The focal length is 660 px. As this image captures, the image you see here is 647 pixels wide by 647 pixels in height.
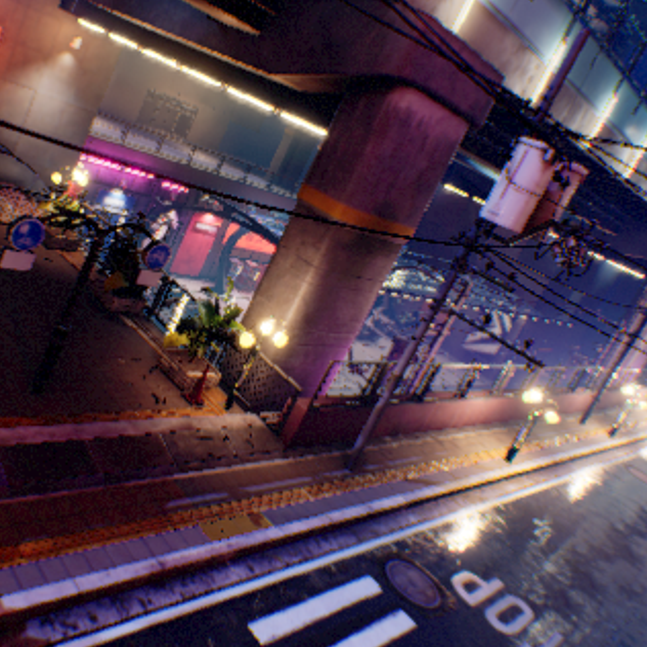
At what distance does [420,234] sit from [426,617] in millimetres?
50077

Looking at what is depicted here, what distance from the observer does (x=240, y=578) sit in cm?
1044

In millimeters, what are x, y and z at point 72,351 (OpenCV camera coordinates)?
(-5253, 534, 13151)

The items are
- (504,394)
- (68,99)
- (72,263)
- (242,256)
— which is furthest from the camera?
(242,256)

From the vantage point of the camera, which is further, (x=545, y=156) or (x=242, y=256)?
(x=242, y=256)

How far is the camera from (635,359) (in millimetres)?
41654

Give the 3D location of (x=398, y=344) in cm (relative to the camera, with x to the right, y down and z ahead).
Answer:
(231, 55, 2269)

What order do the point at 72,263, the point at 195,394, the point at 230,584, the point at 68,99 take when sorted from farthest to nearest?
the point at 68,99
the point at 72,263
the point at 195,394
the point at 230,584

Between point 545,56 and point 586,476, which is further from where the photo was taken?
point 586,476

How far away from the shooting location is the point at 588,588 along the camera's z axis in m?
16.2

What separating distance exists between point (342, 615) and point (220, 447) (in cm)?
365

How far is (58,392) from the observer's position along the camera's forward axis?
1157 centimetres

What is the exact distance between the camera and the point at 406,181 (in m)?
15.2

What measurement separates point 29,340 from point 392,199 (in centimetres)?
853

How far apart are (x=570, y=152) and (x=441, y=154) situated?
440 inches

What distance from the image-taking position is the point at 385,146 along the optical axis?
14044mm

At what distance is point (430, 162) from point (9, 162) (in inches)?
572

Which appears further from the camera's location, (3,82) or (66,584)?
(3,82)

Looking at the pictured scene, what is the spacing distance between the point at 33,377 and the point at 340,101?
8.73m

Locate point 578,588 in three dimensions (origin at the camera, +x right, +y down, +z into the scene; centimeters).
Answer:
(531, 556, 1595)

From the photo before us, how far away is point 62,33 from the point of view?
945 inches

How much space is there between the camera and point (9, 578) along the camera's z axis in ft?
25.9

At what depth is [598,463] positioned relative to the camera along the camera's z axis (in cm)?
2581
